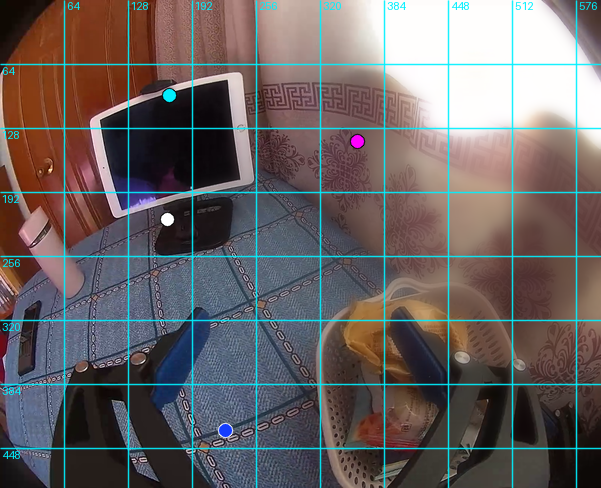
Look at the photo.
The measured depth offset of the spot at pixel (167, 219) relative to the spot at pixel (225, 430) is 238 millimeters.
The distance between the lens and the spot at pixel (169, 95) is 220 millimeters.
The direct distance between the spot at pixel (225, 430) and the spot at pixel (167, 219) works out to 374 millimeters.
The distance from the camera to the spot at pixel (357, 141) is 303 millimeters.
